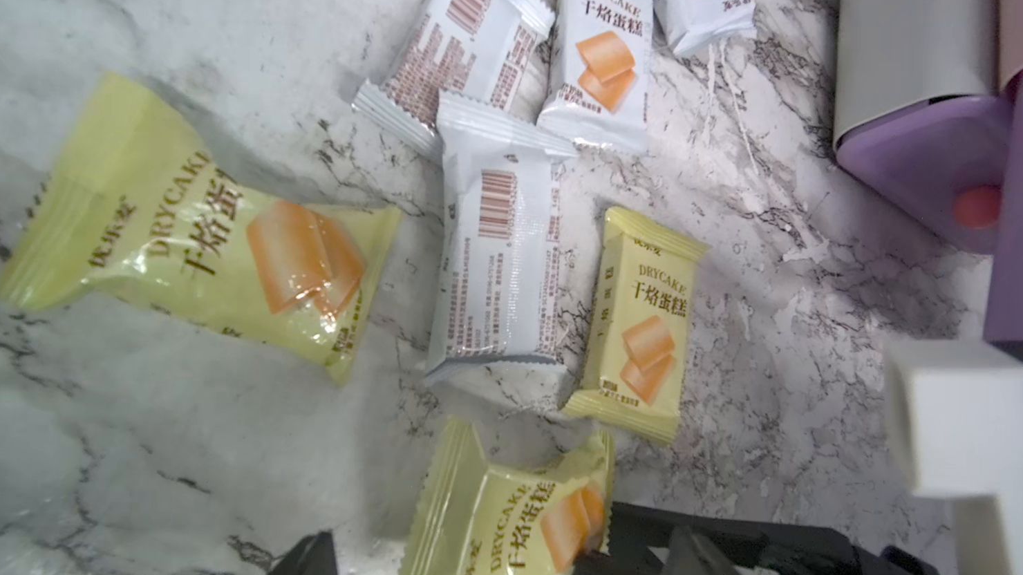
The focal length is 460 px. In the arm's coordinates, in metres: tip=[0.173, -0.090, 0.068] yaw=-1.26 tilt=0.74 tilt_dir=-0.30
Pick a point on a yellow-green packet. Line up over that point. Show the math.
Yellow-green packet: at (505, 524)
Going straight down, the gripper lands at: (406, 482)
Gap right in the picture ~ 0.017 m
Gap up in the picture ~ -0.005 m
Picture right, in the arm's axes = (cos(yaw), sin(yaw)) = (cos(-1.26), sin(-1.26)) = (0.306, -0.952)
Picture up, in the arm's axes = (-sin(yaw), cos(yaw)) = (0.952, 0.306)
Move = gap right * picture right + gap up * picture up = 0.017 * (0.306, -0.952) + (-0.005) * (0.952, 0.306) = (0.000, -0.018) m
Target = tip + move = (0.173, -0.090) + (0.000, -0.018) = (0.173, -0.108) m
Distance to move = sqrt(0.000**2 + (-0.018)**2) = 0.018 m
Lined up before the move (within 0.02 m)? 0.018 < 0.02, so yes
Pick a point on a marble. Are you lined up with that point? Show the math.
Marble: at (77, 466)
Going straight down, the gripper lands at: (406, 482)
Gap right in the picture ~ -0.083 m
Gap up in the picture ~ 0.013 m
Picture right, in the arm's axes = (cos(yaw), sin(yaw)) = (cos(-1.26), sin(-1.26)) = (0.306, -0.952)
Picture up, in the arm's axes = (-sin(yaw), cos(yaw)) = (0.952, 0.306)
Move = gap right * picture right + gap up * picture up = -0.083 * (0.306, -0.952) + 0.013 * (0.952, 0.306) = (-0.013, 0.083) m
Target = tip + move = (0.173, -0.090) + (-0.013, 0.083) = (0.160, -0.007) m
Distance to move = sqrt((-0.013)**2 + 0.083**2) = 0.084 m
Lined up (within 0.02 m)? 0.084 >= 0.02, so no
